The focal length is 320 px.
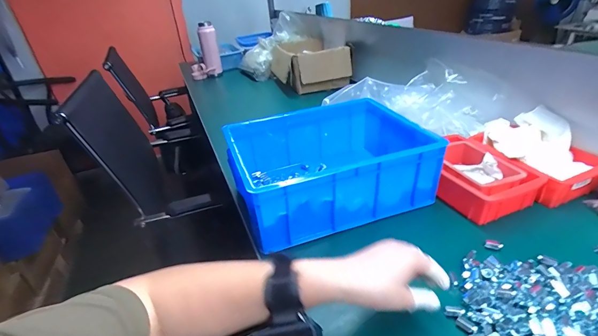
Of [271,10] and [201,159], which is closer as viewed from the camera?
[201,159]

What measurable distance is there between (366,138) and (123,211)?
5.362 ft

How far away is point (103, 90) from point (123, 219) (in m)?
1.033

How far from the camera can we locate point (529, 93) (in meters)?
0.638

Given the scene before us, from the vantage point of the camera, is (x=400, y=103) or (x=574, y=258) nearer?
(x=574, y=258)

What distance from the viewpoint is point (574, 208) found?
0.544 m

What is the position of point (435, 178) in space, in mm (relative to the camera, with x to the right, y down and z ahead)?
(237, 19, 549)

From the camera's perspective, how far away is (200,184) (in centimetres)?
154.8

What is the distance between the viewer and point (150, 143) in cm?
123.9

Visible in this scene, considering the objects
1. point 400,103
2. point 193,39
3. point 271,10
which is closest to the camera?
point 400,103

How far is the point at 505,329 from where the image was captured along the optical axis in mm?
356

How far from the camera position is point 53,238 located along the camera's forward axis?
1.638 meters

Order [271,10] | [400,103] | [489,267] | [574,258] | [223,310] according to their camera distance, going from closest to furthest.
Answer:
[223,310]
[489,267]
[574,258]
[400,103]
[271,10]

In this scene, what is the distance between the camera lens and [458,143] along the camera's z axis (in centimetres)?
66.1

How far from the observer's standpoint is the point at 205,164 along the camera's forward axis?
5.047 feet

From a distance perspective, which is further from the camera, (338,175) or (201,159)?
(201,159)

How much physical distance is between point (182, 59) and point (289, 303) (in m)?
2.579

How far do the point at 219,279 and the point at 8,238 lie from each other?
4.275ft

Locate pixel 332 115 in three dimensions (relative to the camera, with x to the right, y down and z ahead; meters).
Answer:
(0.077, -0.119, 0.715)

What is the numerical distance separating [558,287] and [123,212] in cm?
195.8

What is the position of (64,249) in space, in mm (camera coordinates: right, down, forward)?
(-1232, 429, 1668)

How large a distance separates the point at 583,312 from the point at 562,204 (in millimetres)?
258

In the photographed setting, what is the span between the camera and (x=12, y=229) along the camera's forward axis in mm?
1195
